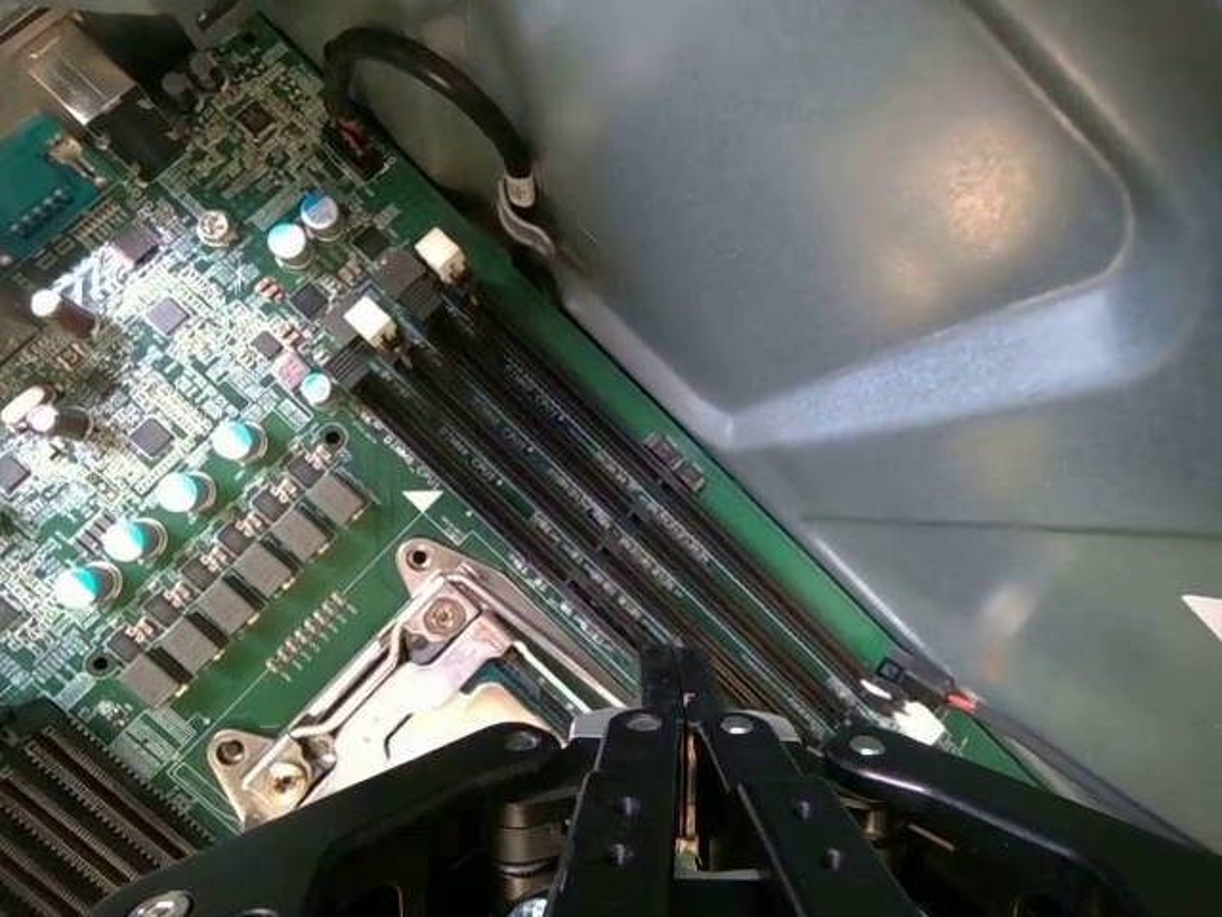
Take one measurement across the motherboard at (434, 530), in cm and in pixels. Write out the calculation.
Actual size ~ 13.4 cm
Edge pixels: (165, 798), (606, 359)
Apparent size = sqrt((606 - 165)**2 + (798 - 359)**2) = 622 px
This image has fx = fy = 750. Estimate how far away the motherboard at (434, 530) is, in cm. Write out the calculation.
Distance = focal length * actual size / apparent size = 750 * 13.4 / 622 = 16.2 cm
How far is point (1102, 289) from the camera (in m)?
0.064
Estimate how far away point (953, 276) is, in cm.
7.9
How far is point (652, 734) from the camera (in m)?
0.102
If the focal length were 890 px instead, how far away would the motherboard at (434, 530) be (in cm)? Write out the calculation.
Distance = focal length * actual size / apparent size = 890 * 13.4 / 622 = 19.2 cm
